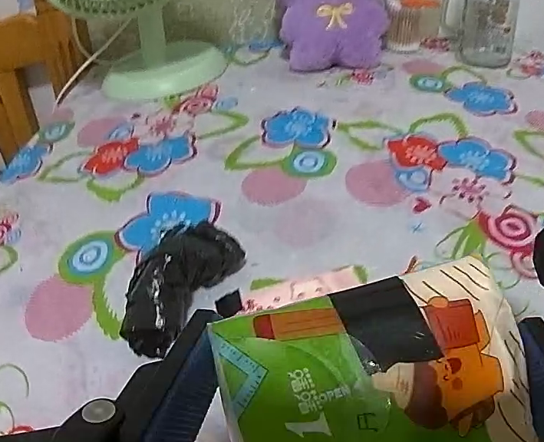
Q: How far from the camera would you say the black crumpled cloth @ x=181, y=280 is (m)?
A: It's 0.275 m away.
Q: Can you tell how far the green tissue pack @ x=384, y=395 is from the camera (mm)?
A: Approximately 94 mm.
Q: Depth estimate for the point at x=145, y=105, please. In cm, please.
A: Estimated at 54.5 cm.
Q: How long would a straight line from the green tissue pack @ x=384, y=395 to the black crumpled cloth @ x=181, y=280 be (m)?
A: I get 0.196 m.
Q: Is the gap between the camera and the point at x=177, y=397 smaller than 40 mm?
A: No
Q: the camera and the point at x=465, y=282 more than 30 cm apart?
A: No
